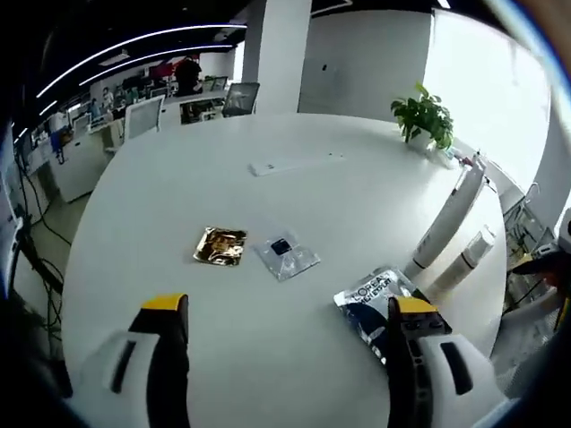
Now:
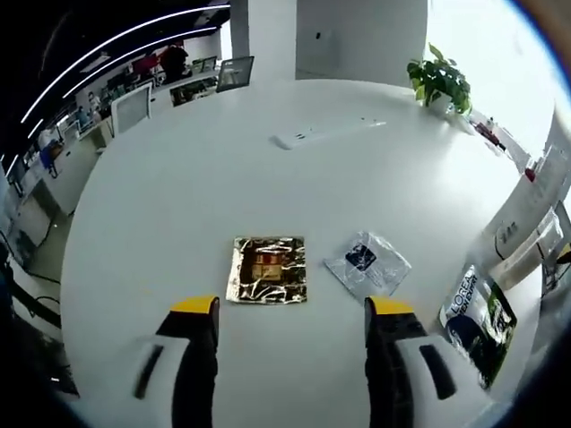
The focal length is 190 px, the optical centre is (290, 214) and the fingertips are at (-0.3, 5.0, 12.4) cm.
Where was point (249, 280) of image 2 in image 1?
[209, 250]
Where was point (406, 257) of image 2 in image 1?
[320, 254]
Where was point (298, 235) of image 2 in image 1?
[244, 229]
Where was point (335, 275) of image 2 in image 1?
[260, 255]
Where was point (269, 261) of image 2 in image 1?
[223, 241]
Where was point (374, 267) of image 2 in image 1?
[288, 254]
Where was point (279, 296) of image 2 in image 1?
[221, 261]
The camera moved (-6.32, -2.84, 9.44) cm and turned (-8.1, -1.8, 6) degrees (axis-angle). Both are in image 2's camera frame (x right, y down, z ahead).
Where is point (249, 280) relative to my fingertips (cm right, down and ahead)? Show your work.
In image 1: (209, 250)
Lens distortion: small
Without the rotation = (209, 250) rotated by (8.1, 1.8, -6) degrees = (220, 230)
Parallax in y = 230 - 280 = -50 px
Pixels from centre = 230 - 214 = 16 px
Depth = (focal length * move down - pixels from centre * move ahead) / parallax = (190 * (-2.84) - 16 * 9.44) / (-50) = (-539.6 - 151.04) / (-50) = -690.64 / (-50) = 13.8 cm
Right of the camera ~ -3.1 cm
Down from the camera ~ 5.2 cm
From the fingertips = (right, down, depth) - fingertips = (-3.1, 5.2, 13.8) - (-0.3, 5.0, 12.4) = (-2.8, 0.2, 1.4) cm
Is that point where the fingertips would close? maybe
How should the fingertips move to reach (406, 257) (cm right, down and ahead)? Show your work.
In image 1: (320, 254)
Lens distortion: too large to triangulate
Depth ~ 15.4 cm
Right of the camera ~ 11.2 cm
Down from the camera ~ 4.2 cm
From the fingertips = (right, down, depth) - fingertips = (11.2, 4.2, 15.4) - (-0.3, 5.0, 12.4) = (11.5, -0.8, 3.0) cm
Is that point where the fingertips would close? no
